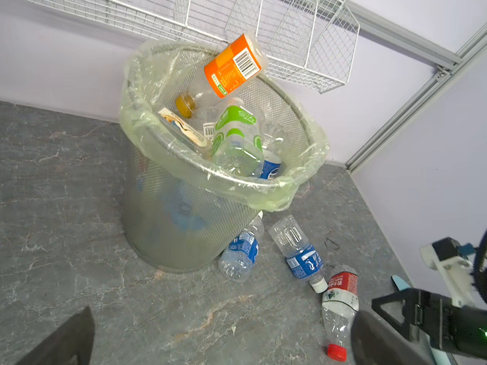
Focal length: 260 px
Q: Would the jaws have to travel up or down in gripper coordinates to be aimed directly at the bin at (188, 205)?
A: down
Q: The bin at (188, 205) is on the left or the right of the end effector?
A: left
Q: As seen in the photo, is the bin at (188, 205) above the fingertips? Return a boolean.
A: true
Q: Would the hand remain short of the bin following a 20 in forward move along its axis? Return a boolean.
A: false
